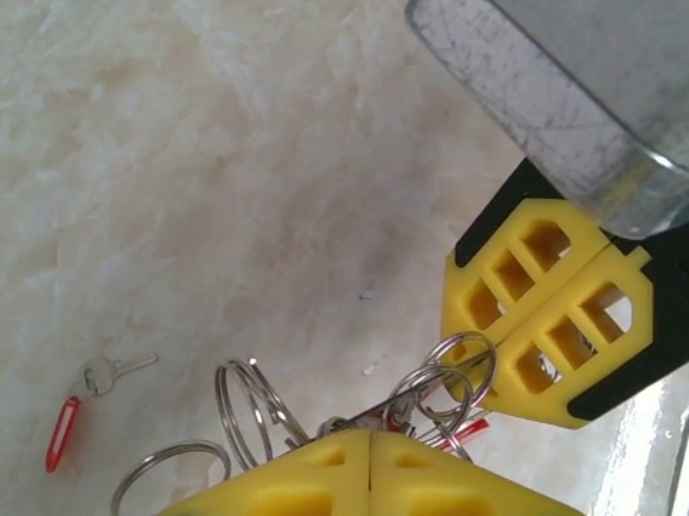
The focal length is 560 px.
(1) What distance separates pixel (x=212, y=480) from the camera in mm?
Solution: About 359 mm.
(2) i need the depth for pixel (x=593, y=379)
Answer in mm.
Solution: About 116 mm.
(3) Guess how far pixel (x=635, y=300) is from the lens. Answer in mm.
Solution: About 107 mm.
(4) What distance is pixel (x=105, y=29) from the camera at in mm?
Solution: About 489 mm.
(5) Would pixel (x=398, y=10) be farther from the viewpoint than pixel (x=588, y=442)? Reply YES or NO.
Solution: YES.
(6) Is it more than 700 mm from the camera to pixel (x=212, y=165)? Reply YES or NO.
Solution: NO.
